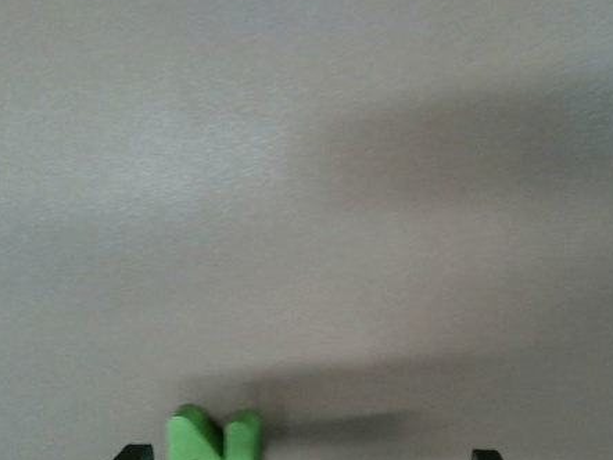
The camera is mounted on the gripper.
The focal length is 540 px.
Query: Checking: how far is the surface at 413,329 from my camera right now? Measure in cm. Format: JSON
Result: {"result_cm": 17.0}
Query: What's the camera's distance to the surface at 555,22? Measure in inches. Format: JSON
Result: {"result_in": 6.0}
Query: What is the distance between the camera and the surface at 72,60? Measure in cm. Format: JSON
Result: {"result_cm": 17.6}
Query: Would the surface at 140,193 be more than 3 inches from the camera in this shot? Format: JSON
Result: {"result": true}
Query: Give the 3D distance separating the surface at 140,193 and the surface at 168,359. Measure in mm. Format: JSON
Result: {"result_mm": 57}
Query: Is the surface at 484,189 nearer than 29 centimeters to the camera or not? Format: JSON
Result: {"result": true}
